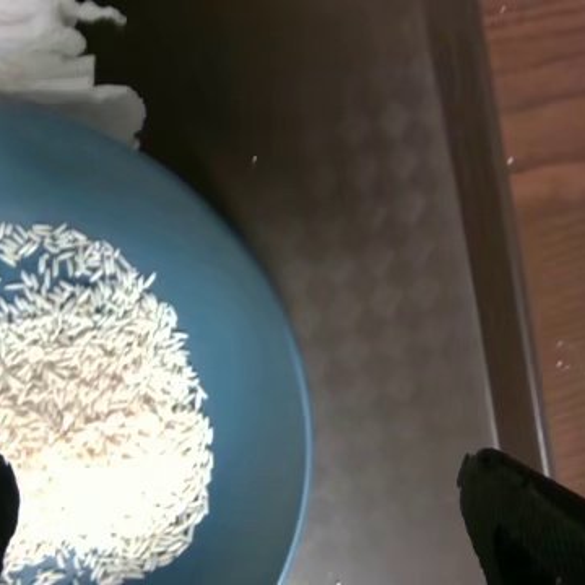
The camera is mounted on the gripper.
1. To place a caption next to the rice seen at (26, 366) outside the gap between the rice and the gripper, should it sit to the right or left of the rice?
left
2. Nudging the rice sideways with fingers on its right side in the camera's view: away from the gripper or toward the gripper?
away from the gripper
